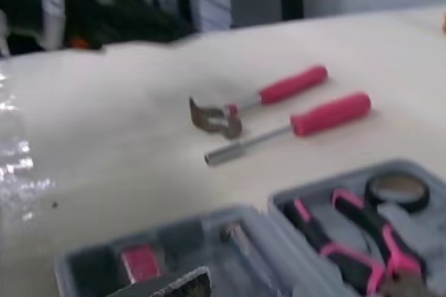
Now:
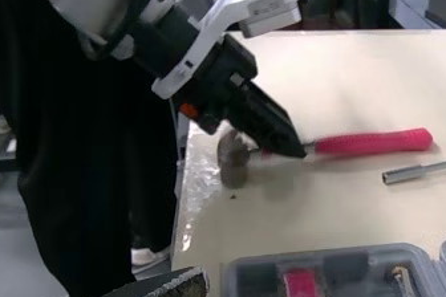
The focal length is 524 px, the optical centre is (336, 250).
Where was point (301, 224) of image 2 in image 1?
[133, 213]
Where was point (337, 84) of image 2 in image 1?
[146, 88]
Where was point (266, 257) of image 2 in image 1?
[98, 244]
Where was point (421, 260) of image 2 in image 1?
[251, 214]
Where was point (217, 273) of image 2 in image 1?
[51, 273]
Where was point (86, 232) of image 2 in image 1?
out of view
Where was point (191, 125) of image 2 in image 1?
out of view
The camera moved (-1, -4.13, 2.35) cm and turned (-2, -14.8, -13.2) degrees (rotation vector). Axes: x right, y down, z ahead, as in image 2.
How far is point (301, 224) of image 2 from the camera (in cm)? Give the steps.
Same point in image 1: (133, 213)
Lens distortion: small
Without the rotation = (133, 213) rotated by (2, 14.8, 13.2) degrees = (291, 169)
Parallax in y = 169 − 224 = -55 px
Pixels from centre = 169 − 250 = -81 px
Depth = (focal length × move down − pixels from centre × move ahead) ÷ parallax = (524 × (-4.13) − (-81) × 2.35) ÷ (-55) = (-2164.12 − (-190.35)) ÷ (-55) = -1973.77 ÷ (-55) = 35.9 cm
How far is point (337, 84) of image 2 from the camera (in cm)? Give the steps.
Same point in image 1: (146, 88)
Lens distortion: small
Without the rotation = (146, 88) rotated by (2, 14.8, 13.2) degrees = (328, 53)
Parallax in y = 53 − 84 = -31 px
Pixels from centre = 53 − 250 = -197 px
Depth = (focal length × move down − pixels from centre × move ahead) ÷ parallax = (524 × (-4.13) − (-197) × 2.35) ÷ (-31) = (-2164.12 − (-462.95)) ÷ (-31) = -1701.17 ÷ (-31) = 54.9 cm
